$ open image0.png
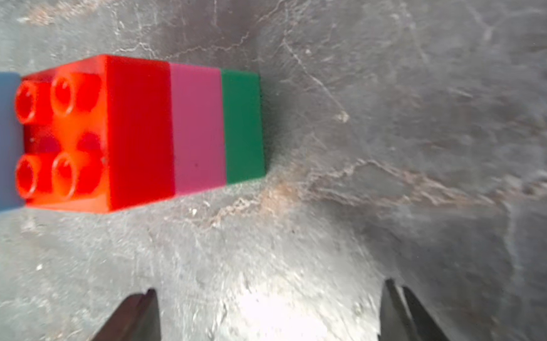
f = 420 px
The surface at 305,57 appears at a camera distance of 12.5 centimeters.
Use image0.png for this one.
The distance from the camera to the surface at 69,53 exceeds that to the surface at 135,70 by 10.1 centimeters.
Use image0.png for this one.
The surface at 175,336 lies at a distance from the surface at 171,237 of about 3.3 centimeters.
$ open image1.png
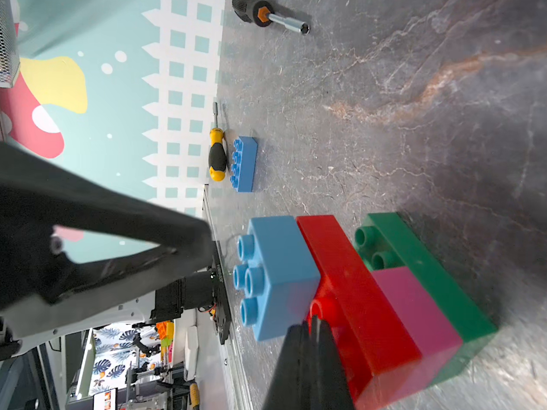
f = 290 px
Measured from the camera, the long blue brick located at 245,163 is 38.5 centimeters away.
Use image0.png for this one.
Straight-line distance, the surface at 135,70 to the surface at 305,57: 5.3 centimeters.
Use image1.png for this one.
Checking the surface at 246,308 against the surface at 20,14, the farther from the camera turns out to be the surface at 20,14.
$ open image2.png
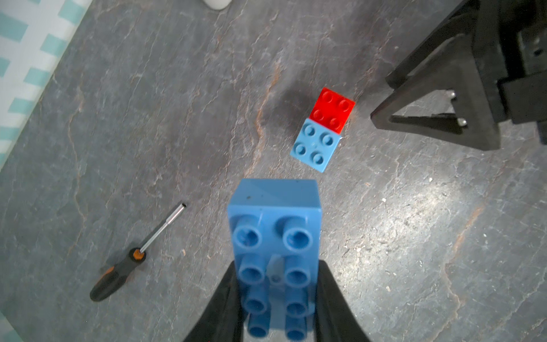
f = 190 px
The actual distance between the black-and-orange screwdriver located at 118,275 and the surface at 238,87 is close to 29.9 centimeters.
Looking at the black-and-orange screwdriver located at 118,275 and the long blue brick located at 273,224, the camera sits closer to the long blue brick.
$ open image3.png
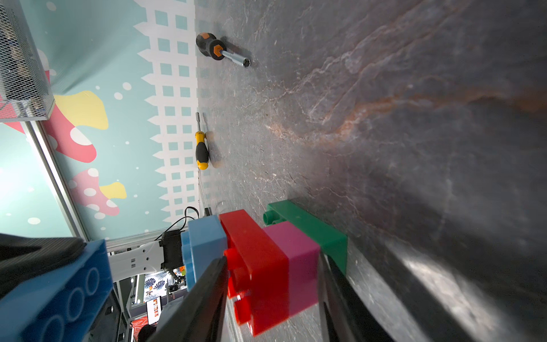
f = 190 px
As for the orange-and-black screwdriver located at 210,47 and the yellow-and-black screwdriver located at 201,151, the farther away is the yellow-and-black screwdriver.
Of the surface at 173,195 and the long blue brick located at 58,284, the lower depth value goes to the long blue brick located at 58,284.
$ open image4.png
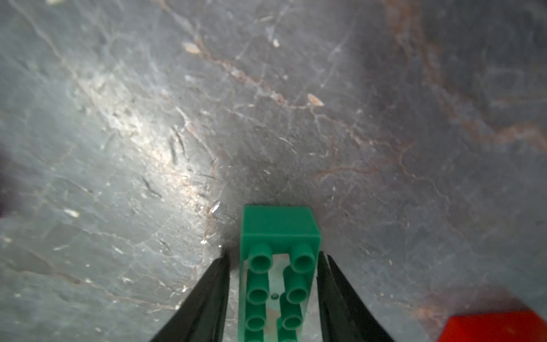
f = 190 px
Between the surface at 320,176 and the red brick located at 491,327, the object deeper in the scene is the red brick located at 491,327.
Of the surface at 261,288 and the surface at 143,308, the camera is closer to the surface at 261,288.
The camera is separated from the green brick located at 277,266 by 8.0 centimeters.
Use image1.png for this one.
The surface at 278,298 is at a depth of 10.2 centimeters.
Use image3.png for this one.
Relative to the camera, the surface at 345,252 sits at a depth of 10.9 centimeters.
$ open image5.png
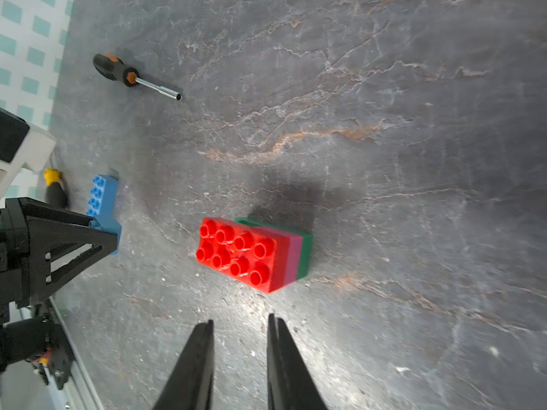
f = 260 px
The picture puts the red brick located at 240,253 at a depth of 17.5 centimeters.
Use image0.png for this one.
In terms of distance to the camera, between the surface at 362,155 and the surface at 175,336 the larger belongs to the surface at 175,336.
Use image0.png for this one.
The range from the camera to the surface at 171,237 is 16.4 centimeters.
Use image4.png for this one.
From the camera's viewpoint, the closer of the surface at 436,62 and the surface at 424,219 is the surface at 436,62.
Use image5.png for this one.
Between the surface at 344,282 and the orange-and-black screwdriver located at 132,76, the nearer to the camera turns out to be the surface at 344,282.
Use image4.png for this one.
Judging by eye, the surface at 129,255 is 9.7 centimeters from the camera.
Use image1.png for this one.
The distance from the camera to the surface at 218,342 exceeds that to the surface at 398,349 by 52.8 centimeters.
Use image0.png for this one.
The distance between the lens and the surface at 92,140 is 9.2 centimeters.
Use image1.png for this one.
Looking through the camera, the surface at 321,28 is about 22.0 centimeters away.
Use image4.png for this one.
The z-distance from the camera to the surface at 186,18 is 6.4 centimeters.
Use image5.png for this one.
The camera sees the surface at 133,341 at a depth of 32.4 centimeters.
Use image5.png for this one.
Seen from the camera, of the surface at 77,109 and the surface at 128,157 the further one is the surface at 77,109.
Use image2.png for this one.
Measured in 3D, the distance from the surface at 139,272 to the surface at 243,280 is 32.5 centimeters.
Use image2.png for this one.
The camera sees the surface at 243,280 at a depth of 6.8 centimeters.
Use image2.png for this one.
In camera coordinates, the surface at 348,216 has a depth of 23.1 centimeters.
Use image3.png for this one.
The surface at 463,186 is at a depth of 6.3 centimeters.
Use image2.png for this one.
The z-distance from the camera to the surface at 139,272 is 29.6 centimeters.
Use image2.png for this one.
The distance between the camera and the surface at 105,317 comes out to 31.6 centimeters.
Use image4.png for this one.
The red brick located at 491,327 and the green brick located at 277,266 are 16.2 centimeters apart.
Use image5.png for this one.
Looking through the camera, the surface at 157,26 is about 33.0 centimeters away.
